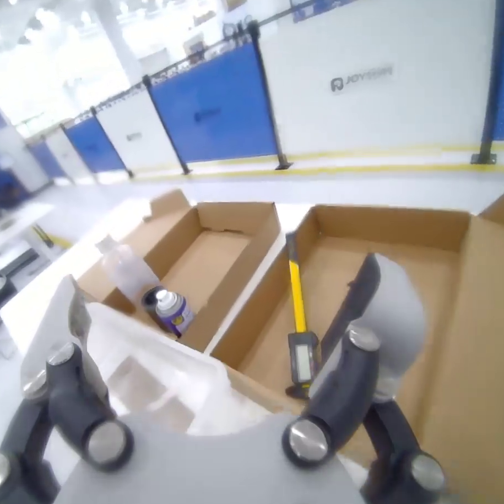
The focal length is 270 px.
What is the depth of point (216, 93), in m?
2.54
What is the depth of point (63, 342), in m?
0.09
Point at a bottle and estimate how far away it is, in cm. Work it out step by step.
Location: (124, 268)
Opposite edges: (101, 240), (146, 291)
Apparent size = √((146 - 101)² + (291 - 240)²) = 68 px
Physical size ≈ 11.8 cm
Depth = focal length · physical size / apparent size = 270 · 11.8 / 68 = 46.9 cm
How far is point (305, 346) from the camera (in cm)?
31.4
